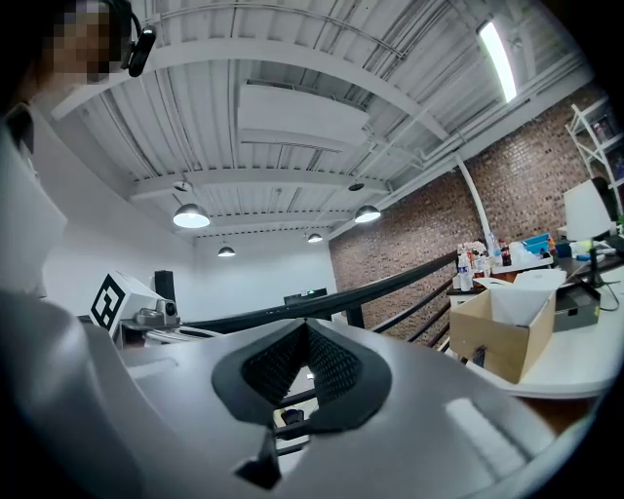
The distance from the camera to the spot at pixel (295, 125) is 1.39 m.
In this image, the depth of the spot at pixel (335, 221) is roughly 6.22 m.
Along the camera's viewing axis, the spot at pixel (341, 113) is 1.30 m out.
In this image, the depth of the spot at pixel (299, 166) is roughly 2.56 m.
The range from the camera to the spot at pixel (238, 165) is 2.20 m.
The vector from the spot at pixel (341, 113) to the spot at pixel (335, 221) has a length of 5.01 m.
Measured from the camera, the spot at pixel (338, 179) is 2.89 m away.
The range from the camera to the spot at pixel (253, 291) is 5.30 m.
